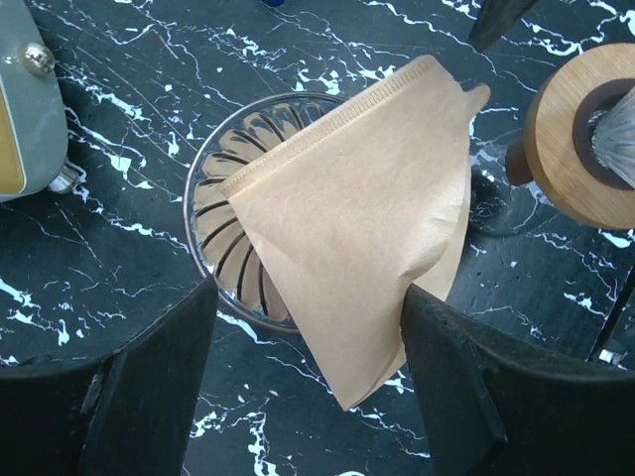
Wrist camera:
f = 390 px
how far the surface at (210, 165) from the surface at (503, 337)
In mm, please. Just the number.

135

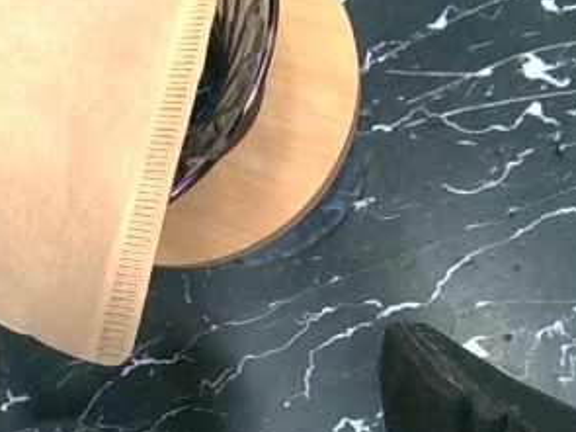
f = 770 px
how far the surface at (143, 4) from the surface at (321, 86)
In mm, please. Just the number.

71

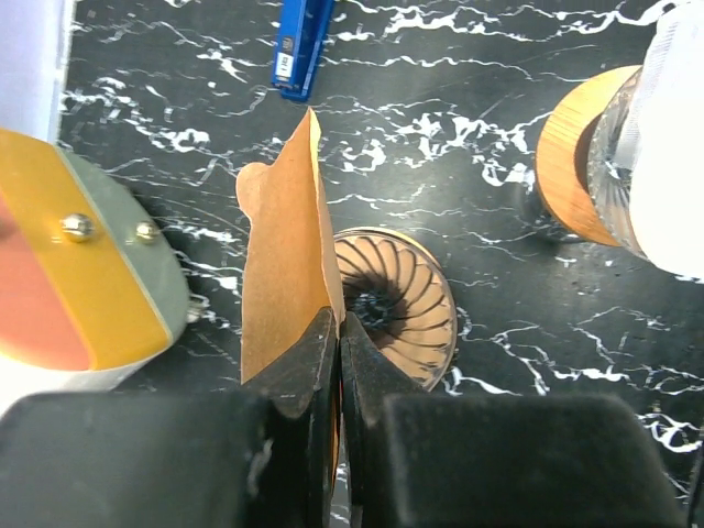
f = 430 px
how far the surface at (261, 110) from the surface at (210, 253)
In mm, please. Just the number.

158

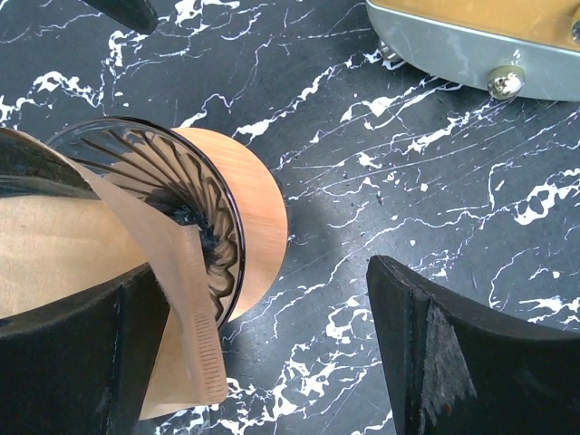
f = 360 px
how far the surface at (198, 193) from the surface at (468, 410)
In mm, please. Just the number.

135

